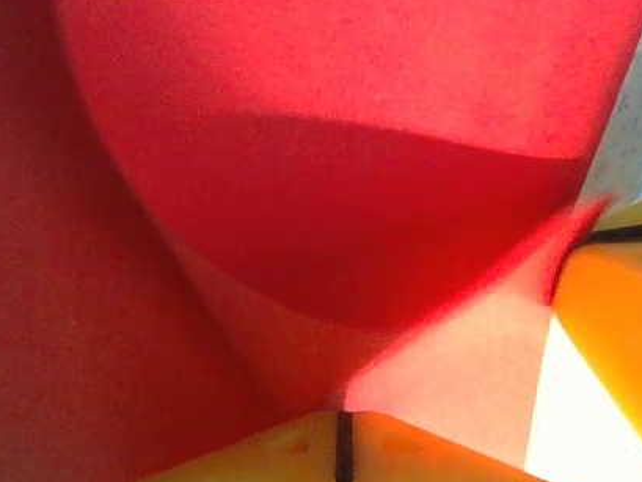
(1) In terms of depth, which comes first from the camera: the point at (314, 76) or the point at (371, 347)?
1. the point at (371, 347) 2. the point at (314, 76)
Solution: 2
(2) Along the viewing direction, how far away is the point at (346, 328)?
1. 0.6 inches 2. 1.1 inches 3. 3.4 inches 4. 1.9 inches
Solution: 3
(3) depth from camera for the point at (379, 91)
1. 2.8 inches 2. 5.3 inches 3. 10.0 inches
Solution: 1
(4) From this vantage point, how far off is the point at (333, 289)?
1. 3.2 inches 2. 1.5 inches
Solution: 1
(5) How far is the point at (413, 388) located from the point at (379, 91)?
1. 4.7 inches 2. 2.2 inches
Solution: 2
(6) In this picture, how far from the camera is the point at (383, 209)?
1. 6.4 inches 2. 3.2 inches
Solution: 2
(7) In the actual world, the point at (371, 347) is how far from the point at (314, 76)?
1. 1.0 inches 2. 1.8 inches
Solution: 2
(8) Say the depth of the point at (413, 388).
1. 15.4 inches 2. 8.0 inches 3. 4.2 inches
Solution: 3
